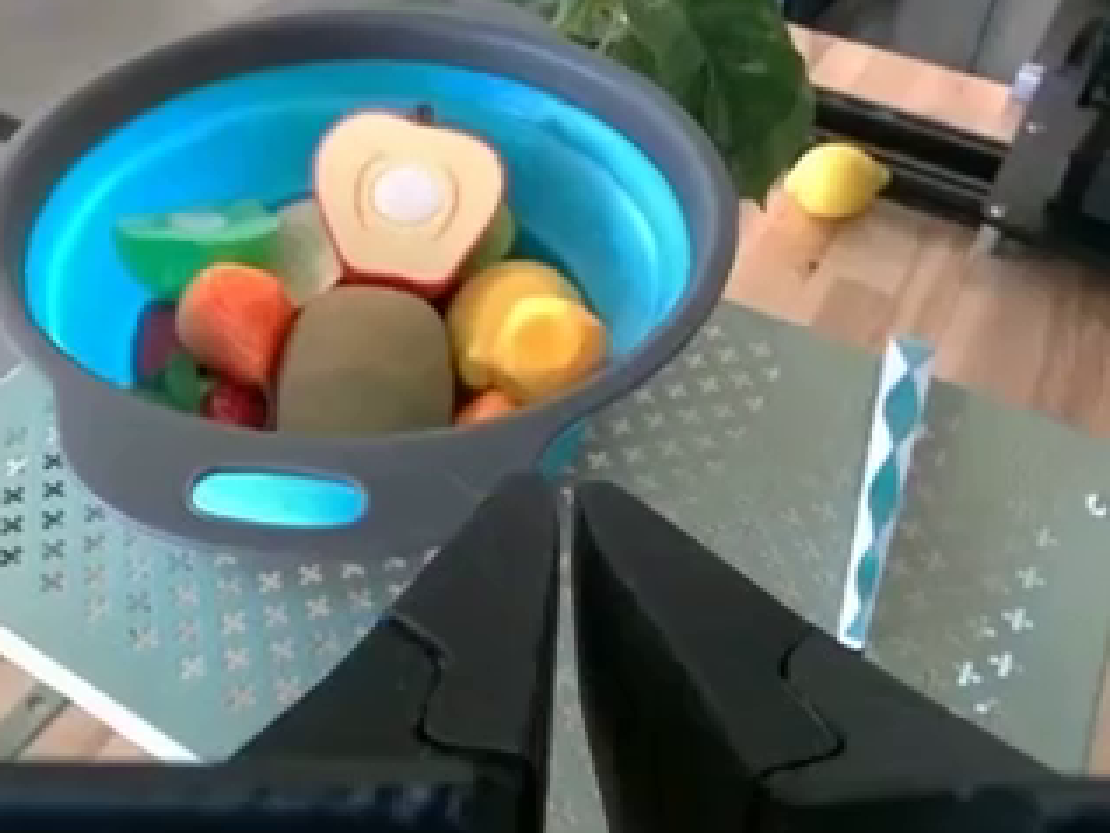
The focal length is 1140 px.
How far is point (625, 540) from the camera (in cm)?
9.0
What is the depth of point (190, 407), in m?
0.303
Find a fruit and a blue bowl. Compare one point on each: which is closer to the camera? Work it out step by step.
Fruit: pixel (229, 320), depth ≈ 30.2 cm
Blue bowl: pixel (190, 131), depth ≈ 35.6 cm
Compare the depths: 30.2 < 35.6
Answer: fruit
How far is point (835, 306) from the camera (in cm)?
62.3
